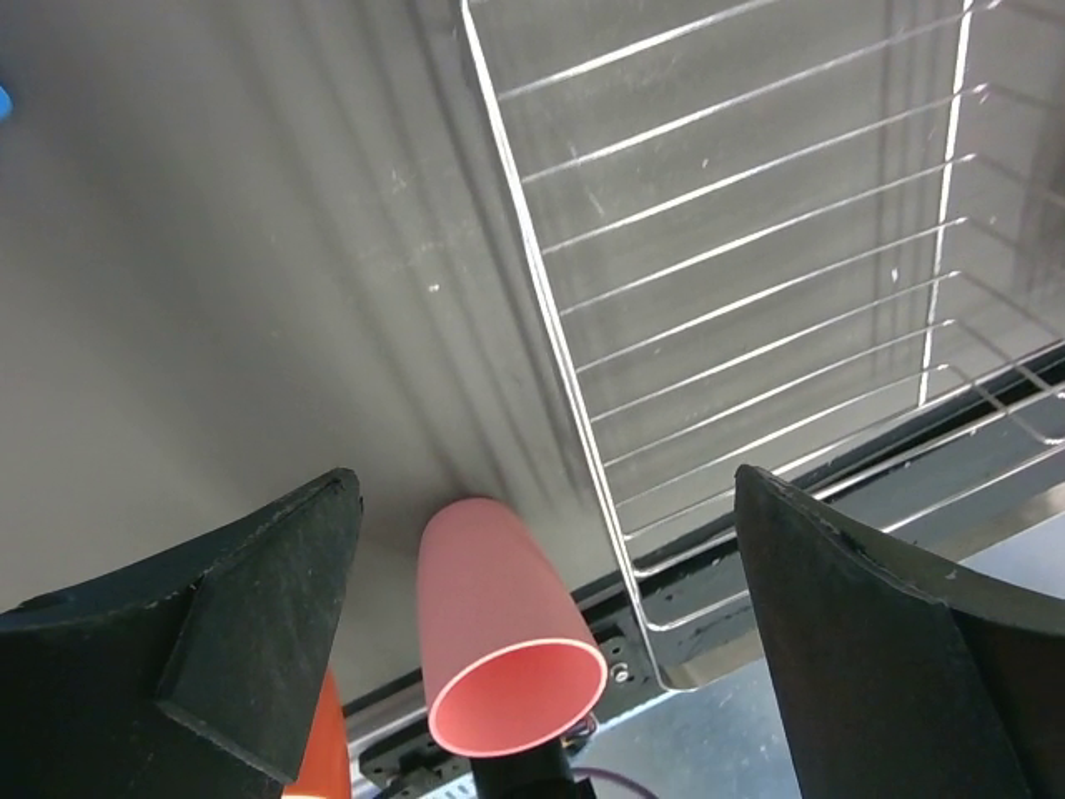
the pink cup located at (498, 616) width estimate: 7.2 centimetres.
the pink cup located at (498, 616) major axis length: 11.8 centimetres.
